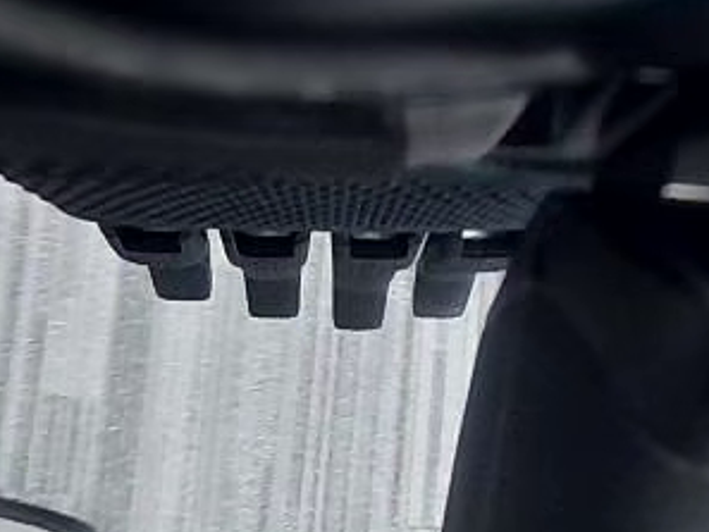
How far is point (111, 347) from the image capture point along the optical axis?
1.914ft

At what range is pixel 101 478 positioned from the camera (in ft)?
1.819

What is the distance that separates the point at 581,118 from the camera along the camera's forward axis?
52 mm

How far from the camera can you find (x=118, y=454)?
565mm

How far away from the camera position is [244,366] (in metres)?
0.631

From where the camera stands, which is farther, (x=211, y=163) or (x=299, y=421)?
(x=299, y=421)

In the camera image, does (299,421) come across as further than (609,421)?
Yes

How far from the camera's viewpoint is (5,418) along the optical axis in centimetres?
53.5

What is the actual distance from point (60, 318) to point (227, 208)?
0.548 meters

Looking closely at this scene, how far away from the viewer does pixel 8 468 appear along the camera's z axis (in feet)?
1.727

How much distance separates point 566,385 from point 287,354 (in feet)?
2.010

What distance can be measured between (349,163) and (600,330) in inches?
0.87

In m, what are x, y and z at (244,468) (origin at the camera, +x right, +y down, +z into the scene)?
(-0.099, 0.181, 0.608)

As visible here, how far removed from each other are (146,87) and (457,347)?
70.5 cm

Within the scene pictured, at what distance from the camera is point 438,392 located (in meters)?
0.714

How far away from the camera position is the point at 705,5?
0.156ft

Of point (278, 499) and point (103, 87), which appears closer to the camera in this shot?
point (103, 87)

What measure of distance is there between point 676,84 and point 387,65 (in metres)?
0.019

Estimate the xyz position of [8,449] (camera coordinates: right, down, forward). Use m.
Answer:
(-0.273, 0.143, 0.530)

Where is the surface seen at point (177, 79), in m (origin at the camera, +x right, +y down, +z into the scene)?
(-0.012, -0.012, 0.050)

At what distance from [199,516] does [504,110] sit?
0.594 metres
